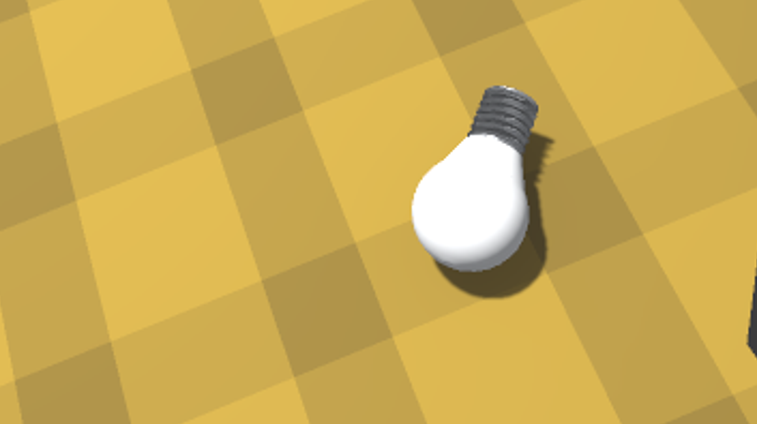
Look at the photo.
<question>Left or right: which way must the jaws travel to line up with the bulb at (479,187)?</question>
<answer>right</answer>
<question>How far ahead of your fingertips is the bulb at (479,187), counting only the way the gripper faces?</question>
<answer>5.5cm</answer>
